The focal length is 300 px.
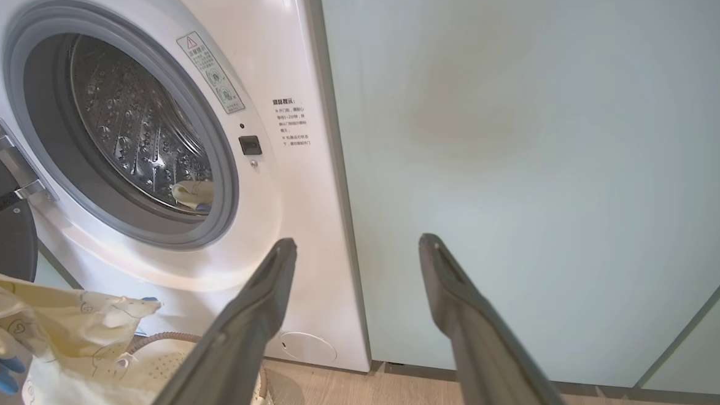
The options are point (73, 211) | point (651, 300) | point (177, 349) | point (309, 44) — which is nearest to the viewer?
point (309, 44)

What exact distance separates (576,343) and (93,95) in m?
0.79

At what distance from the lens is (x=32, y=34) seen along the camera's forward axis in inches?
11.79

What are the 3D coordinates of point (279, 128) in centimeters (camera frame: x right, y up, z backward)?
(-7.9, 7.3, -29.6)

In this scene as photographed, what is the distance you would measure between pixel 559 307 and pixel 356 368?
0.36 m

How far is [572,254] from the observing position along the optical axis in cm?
32.1

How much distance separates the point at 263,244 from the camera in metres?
0.42

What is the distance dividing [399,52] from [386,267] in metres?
0.25

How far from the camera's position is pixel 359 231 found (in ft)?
1.16

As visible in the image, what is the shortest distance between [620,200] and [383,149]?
22.9cm

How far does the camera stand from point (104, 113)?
45.3 cm

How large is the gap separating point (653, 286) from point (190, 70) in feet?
1.82

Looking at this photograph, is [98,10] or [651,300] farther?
[651,300]

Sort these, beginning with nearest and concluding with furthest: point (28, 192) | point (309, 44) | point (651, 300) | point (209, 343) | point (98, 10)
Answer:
point (209, 343)
point (309, 44)
point (98, 10)
point (651, 300)
point (28, 192)

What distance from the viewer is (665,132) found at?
236 mm

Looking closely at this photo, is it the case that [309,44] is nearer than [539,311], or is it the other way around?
[309,44]

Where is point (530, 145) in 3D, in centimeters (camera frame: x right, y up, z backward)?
(15.0, 5.0, -26.3)

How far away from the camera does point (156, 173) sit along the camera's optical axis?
519 mm

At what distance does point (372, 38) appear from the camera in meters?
0.24

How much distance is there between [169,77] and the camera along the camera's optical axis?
0.30 meters

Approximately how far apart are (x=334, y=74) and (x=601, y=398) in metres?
0.70

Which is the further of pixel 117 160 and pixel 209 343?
pixel 117 160

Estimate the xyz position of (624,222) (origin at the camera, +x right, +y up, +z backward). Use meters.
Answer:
(0.262, -0.020, -0.289)
